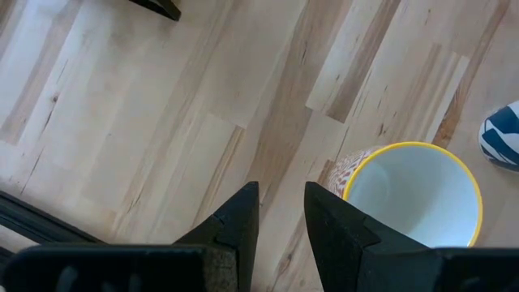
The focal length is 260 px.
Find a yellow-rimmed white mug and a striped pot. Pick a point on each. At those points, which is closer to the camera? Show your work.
Yellow-rimmed white mug: at (404, 181), depth ≈ 26.2 cm
Striped pot: at (499, 126), depth ≈ 23.2 cm
Compare the depths: 23.2 < 26.2
Answer: striped pot
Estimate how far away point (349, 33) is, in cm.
26.9
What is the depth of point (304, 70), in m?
0.270
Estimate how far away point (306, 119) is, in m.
0.269
